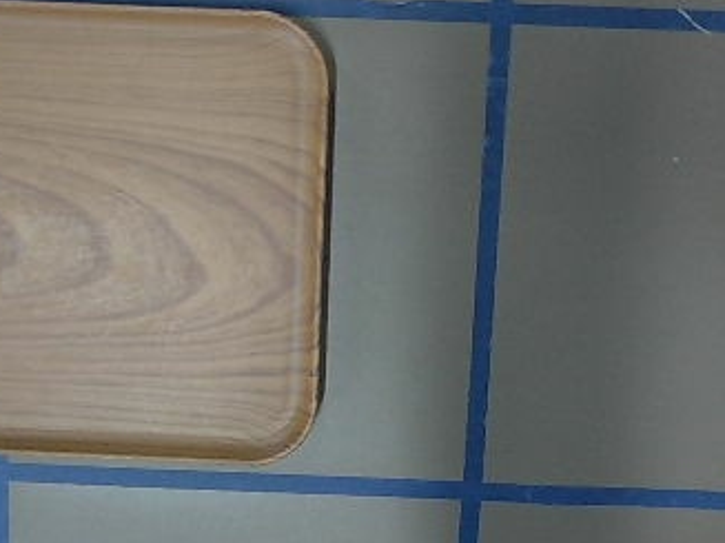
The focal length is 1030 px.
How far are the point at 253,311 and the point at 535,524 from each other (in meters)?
0.183

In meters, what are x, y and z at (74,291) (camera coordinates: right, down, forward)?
(-0.143, 0.010, 0.506)

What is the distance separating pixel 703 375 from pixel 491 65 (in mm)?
190

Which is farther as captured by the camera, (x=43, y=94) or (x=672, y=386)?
(x=672, y=386)

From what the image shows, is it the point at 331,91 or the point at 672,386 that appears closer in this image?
the point at 331,91

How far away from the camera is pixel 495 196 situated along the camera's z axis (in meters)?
0.501

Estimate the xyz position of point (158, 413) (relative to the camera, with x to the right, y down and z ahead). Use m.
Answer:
(-0.103, 0.072, 0.521)

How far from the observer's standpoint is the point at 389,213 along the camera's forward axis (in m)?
0.502

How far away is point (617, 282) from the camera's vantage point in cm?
51.2

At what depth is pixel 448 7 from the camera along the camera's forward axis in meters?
0.480

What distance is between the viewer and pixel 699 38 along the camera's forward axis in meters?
0.486

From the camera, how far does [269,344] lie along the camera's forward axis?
1.688 ft

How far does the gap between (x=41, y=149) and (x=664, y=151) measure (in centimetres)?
30.1

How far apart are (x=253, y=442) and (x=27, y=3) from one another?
242 mm

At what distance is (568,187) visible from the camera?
19.72 inches

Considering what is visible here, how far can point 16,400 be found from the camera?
1.700ft

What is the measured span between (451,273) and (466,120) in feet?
0.249

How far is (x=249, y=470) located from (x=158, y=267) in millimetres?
115

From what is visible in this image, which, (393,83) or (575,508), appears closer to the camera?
(393,83)

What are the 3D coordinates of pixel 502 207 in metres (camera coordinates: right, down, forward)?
(0.068, -0.032, 0.502)

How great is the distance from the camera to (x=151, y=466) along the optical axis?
528 millimetres
